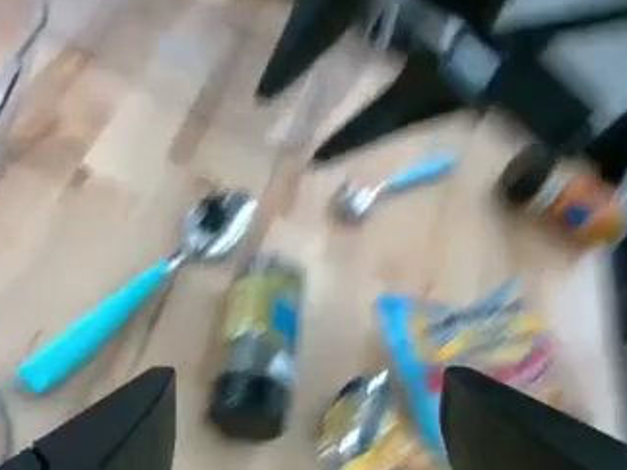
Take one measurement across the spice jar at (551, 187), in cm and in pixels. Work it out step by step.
Actual size ≈ 12.0 cm
Endpoints: (508, 165), (623, 224)
Size in the image = √((623 − 508)² + (224 − 165)²) = 129 px
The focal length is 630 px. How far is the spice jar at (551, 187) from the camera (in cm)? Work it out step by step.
Distance = focal length × actual size ÷ size in the image = 630 × 12.0 ÷ 129 = 58.6 cm
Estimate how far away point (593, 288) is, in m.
0.569
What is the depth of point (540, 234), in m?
0.581
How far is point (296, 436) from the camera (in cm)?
36.7
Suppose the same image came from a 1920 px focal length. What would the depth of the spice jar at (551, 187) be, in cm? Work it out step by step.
Distance = focal length × actual size ÷ size in the image = 1920 × 12.0 ÷ 129 = 178.6 cm
